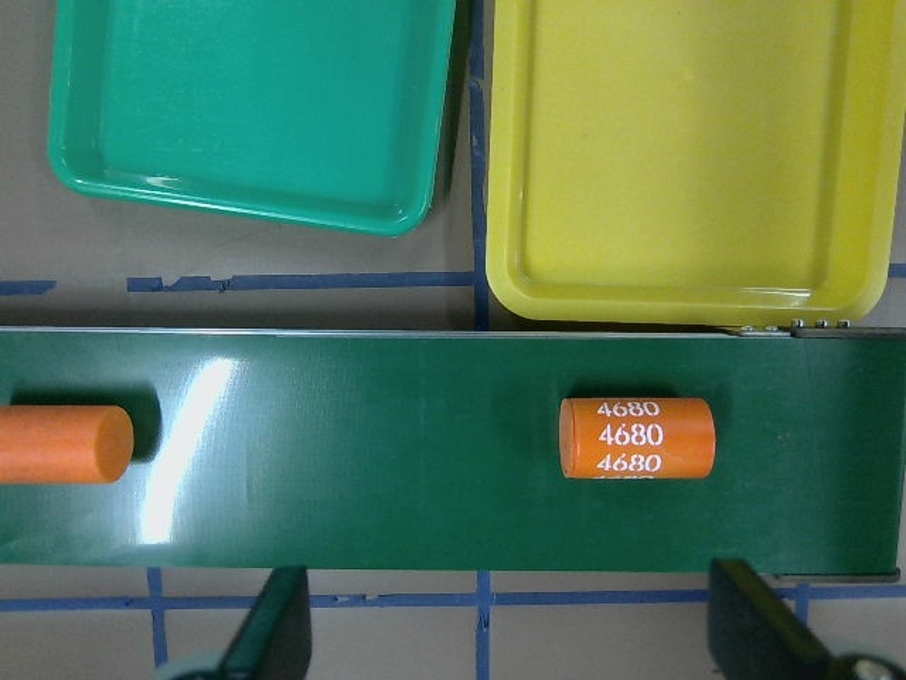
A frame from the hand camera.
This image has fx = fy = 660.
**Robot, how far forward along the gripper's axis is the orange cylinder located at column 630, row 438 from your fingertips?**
21.1 centimetres.

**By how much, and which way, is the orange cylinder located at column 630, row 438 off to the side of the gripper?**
Best guess: 8.6 centimetres to the right.

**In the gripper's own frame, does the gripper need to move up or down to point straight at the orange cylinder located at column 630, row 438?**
It's down in the gripper's frame.

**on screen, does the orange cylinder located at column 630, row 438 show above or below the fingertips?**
The orange cylinder located at column 630, row 438 appears above the fingertips in the picture.

